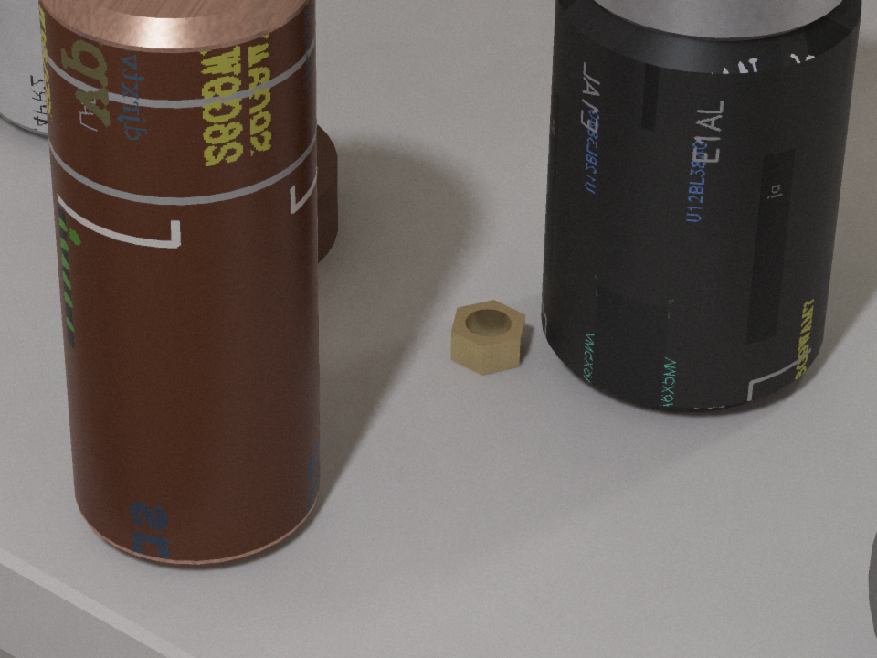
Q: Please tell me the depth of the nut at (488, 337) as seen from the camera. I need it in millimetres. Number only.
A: 681
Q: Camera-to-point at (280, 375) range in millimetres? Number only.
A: 604
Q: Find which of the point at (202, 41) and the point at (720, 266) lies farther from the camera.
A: point at (720, 266)
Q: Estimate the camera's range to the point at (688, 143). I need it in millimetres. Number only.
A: 624
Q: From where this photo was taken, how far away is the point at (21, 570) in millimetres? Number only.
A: 629
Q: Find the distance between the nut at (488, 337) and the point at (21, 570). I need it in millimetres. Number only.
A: 123
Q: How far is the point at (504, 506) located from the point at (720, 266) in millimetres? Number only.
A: 70
